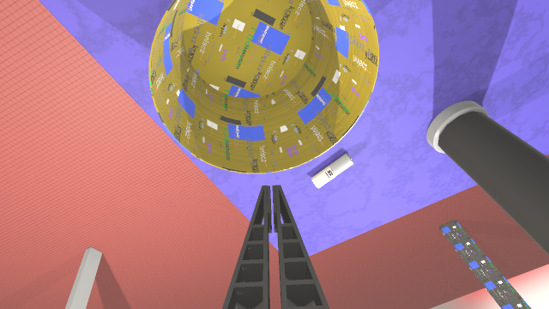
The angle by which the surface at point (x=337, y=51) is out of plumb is 8 degrees.
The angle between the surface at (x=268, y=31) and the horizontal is 0 degrees.
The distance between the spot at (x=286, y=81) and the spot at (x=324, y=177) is 18 centimetres.
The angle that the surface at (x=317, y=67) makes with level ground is 80 degrees.
